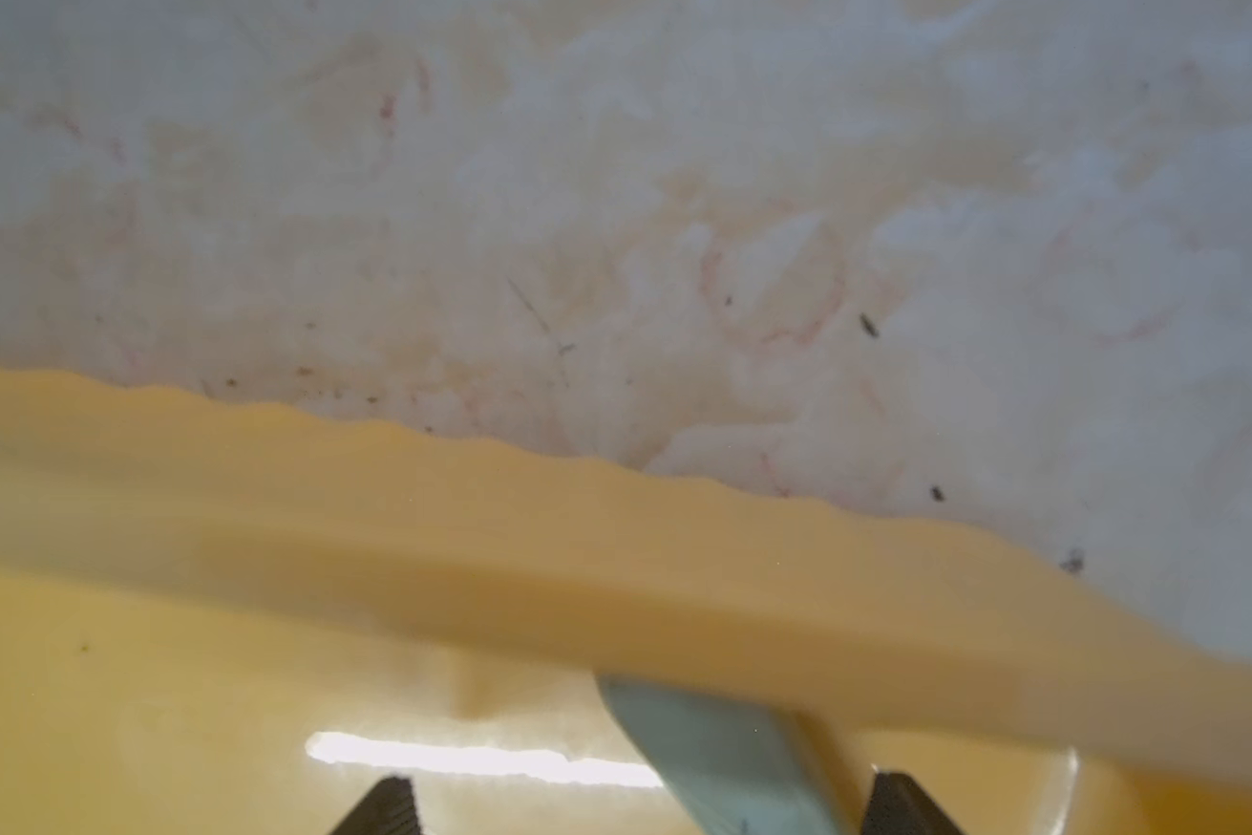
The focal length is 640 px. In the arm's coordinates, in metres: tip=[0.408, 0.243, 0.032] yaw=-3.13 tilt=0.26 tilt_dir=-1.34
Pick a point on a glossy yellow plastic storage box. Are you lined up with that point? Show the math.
Glossy yellow plastic storage box: at (116, 621)
Spot straight below the gripper: (657, 722)
Gap right in the picture ~ -0.090 m
Gap up in the picture ~ 0.014 m
Picture right, in the arm's axes = (cos(yaw), sin(yaw)) = (cos(-3.13), sin(-3.13)) = (-1.000, -0.012)
Picture up, in the arm's axes = (-sin(yaw), cos(yaw)) = (0.012, -1.000)
Move = gap right * picture right + gap up * picture up = -0.090 * (-1.000, -0.012) + 0.014 * (0.012, -1.000) = (0.090, -0.013) m
New position = tip + move = (0.408, 0.243) + (0.090, -0.013) = (0.498, 0.230) m
Distance to move = sqrt(0.090**2 + (-0.013)**2) = 0.091 m
Lined up (within 0.02 m)? 0.091 >= 0.02, so no
